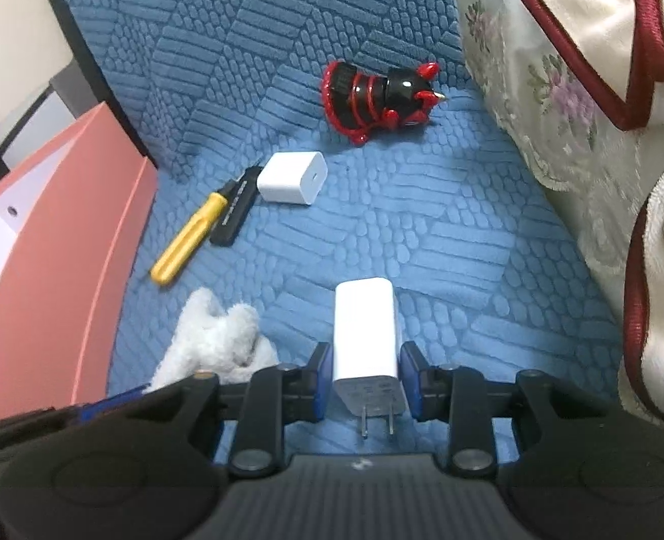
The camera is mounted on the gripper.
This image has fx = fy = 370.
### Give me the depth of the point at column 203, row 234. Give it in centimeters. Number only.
31.1

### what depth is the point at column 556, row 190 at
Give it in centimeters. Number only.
22.8

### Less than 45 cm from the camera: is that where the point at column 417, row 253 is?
Yep

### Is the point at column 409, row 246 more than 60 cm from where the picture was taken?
Nope

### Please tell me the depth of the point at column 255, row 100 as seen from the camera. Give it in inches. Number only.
13.5

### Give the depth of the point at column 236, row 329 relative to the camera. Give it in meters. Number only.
0.195

